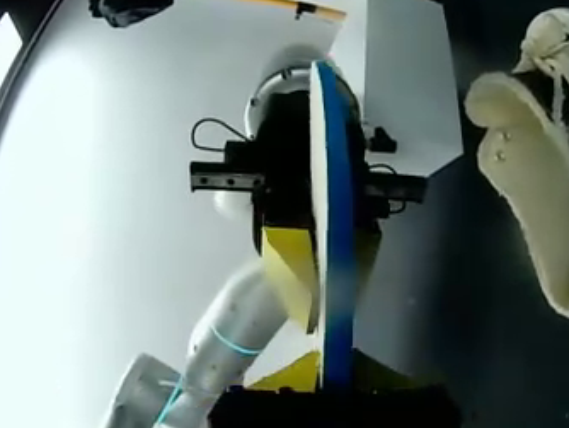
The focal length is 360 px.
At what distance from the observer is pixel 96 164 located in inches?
60.24

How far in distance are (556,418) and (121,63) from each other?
2.04m

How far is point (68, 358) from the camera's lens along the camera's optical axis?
4.354 feet

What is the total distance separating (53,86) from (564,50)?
2.12m

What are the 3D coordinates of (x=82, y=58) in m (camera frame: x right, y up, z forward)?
(-1.138, 0.841, 1.624)

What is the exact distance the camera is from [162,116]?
5.287ft

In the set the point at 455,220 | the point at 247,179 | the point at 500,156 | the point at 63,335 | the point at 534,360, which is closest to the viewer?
the point at 247,179

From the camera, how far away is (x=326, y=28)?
5.908ft

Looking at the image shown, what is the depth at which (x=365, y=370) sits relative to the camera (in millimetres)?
92

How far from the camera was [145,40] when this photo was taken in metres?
1.68

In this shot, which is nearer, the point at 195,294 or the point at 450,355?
the point at 450,355

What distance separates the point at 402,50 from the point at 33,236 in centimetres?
170.4

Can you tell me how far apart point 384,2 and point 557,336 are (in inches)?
19.49

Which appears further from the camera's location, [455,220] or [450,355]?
[455,220]

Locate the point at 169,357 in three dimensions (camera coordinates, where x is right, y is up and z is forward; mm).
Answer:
(-517, -608, 1426)

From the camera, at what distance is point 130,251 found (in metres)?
1.48

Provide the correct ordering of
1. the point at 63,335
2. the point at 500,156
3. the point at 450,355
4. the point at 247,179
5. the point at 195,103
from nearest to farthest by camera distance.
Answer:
the point at 247,179 → the point at 500,156 → the point at 450,355 → the point at 63,335 → the point at 195,103

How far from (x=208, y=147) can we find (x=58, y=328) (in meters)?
1.09

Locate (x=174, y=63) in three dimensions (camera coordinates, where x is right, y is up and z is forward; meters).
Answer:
(-0.577, 0.754, 1.666)

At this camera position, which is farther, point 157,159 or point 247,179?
point 157,159

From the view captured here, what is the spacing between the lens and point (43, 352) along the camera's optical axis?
130.6cm

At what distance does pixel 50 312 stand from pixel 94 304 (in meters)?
0.25

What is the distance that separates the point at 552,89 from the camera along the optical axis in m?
0.17
